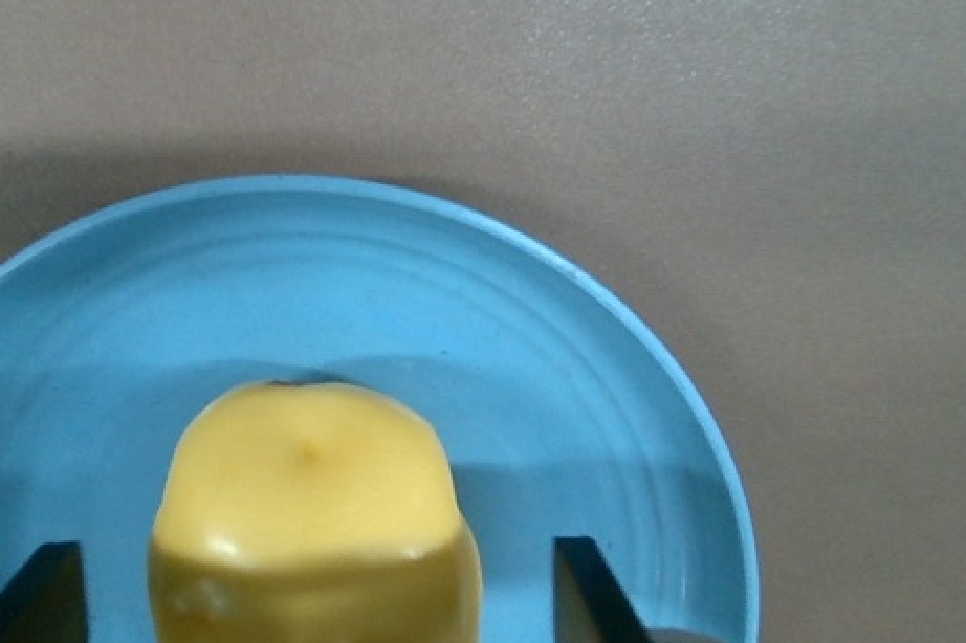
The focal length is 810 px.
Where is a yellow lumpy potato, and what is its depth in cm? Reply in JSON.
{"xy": [315, 566], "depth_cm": 14.4}
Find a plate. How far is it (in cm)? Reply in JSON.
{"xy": [26, 430], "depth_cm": 17.7}
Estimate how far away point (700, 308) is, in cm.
17.9
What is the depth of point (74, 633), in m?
0.144
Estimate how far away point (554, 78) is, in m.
0.170
